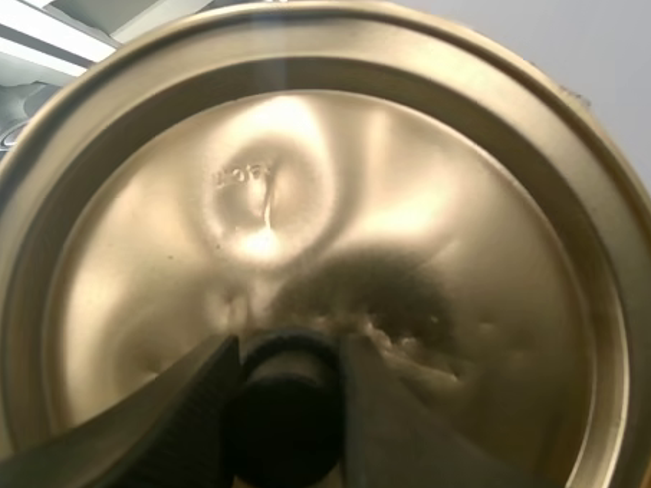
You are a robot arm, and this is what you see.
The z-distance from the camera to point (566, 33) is 29.8 cm.
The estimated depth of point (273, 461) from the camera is 11.5 cm.
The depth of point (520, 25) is 29.9 cm.
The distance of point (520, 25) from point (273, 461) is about 27.4 cm.
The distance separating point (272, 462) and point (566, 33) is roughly 28.3 cm.
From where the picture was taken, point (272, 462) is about 11.5 cm away.
